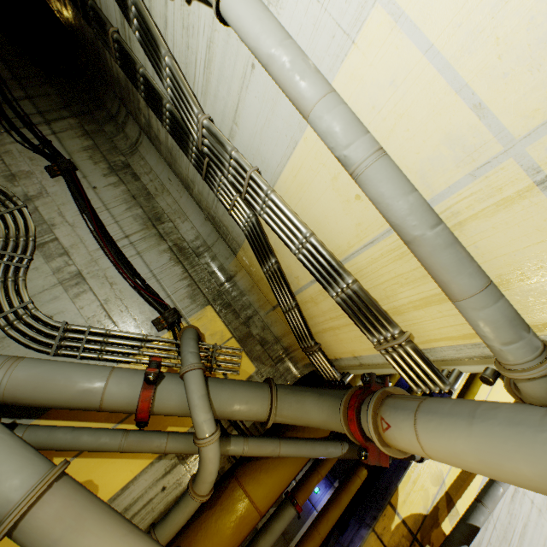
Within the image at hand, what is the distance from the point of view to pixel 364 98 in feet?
5.72

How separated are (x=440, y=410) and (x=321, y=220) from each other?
6.12ft

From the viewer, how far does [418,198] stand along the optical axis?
5.40 ft

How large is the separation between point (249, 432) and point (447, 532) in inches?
152

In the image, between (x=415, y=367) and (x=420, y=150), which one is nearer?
(x=420, y=150)

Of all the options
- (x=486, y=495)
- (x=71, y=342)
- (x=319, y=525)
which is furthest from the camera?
(x=486, y=495)

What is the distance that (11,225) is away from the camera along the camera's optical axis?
3.88 m

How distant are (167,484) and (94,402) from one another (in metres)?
1.55

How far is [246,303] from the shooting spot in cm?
468

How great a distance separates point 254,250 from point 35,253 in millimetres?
3176

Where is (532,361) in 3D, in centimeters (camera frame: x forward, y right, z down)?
(156, 148, 50)

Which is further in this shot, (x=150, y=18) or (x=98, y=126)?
(x=98, y=126)

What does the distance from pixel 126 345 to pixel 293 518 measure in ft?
12.3

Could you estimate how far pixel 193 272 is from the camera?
15.2 feet

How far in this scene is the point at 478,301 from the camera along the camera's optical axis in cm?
160

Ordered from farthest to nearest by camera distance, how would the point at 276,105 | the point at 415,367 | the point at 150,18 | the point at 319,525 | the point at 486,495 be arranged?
the point at 486,495 > the point at 319,525 > the point at 150,18 > the point at 415,367 > the point at 276,105

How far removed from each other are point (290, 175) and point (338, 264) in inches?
37.8

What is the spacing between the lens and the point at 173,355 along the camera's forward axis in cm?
402

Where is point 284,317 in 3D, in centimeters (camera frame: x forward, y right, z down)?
(433, 17, 70)

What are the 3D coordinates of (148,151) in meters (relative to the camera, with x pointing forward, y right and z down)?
(4.86, -2.22, -2.16)

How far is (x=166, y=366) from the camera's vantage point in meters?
3.95

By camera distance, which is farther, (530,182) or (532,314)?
(532,314)

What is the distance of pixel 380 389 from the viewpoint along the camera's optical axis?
289 cm
